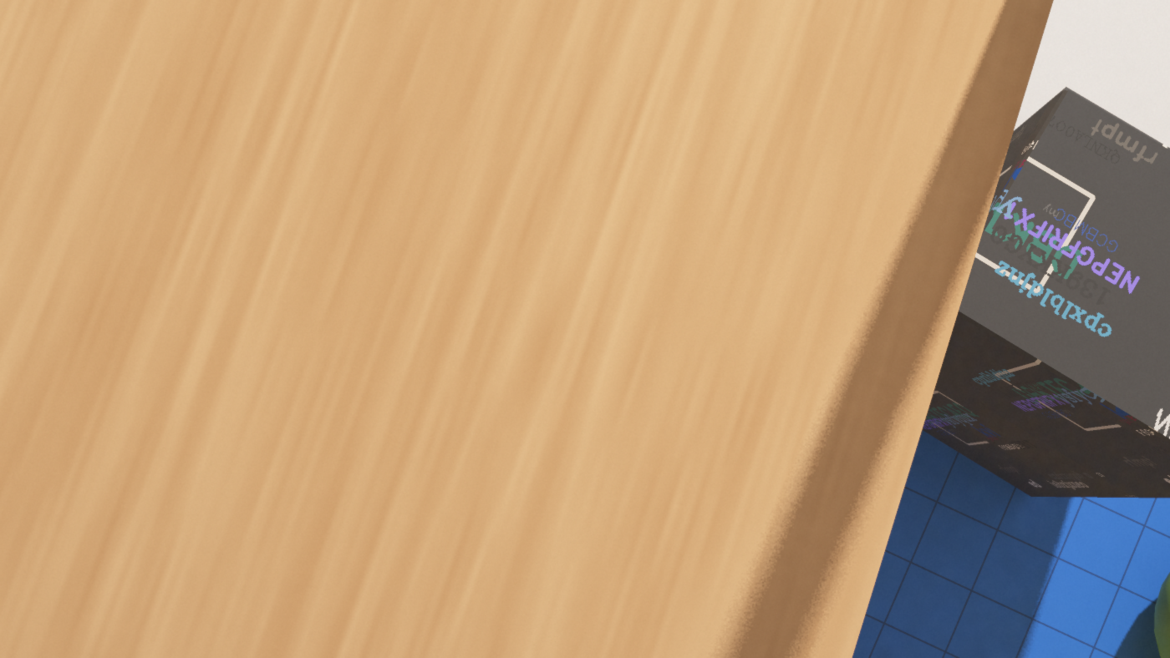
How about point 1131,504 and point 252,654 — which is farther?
point 1131,504

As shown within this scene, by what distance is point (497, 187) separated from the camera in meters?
0.220

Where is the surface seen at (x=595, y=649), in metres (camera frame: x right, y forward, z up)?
(0.002, 0.211, -0.049)

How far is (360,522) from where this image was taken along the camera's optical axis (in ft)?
0.700

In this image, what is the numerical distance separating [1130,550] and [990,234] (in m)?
0.204

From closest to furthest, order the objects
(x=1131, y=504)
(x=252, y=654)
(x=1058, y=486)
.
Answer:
1. (x=252, y=654)
2. (x=1058, y=486)
3. (x=1131, y=504)

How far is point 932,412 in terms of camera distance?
44.1 cm

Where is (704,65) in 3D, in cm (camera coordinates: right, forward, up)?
(1.9, 22.2, 4.2)

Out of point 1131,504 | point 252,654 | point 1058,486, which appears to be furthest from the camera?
point 1131,504

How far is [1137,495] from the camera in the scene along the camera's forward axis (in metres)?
0.382

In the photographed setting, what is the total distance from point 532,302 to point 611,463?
0.028m

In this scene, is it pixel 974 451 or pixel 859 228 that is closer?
pixel 859 228

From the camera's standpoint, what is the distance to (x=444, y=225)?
8.62 inches

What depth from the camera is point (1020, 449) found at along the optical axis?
16.33 inches

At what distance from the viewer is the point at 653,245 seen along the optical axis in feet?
0.717

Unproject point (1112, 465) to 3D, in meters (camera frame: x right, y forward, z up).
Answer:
(0.139, 0.366, -0.036)

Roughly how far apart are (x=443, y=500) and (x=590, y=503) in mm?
23

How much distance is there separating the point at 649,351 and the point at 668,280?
0.012m

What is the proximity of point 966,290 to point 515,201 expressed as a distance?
0.140 m

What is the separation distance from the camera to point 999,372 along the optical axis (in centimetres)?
34.6

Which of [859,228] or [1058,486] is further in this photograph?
[1058,486]

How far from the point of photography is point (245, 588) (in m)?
0.212

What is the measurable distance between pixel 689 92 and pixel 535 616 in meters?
0.085
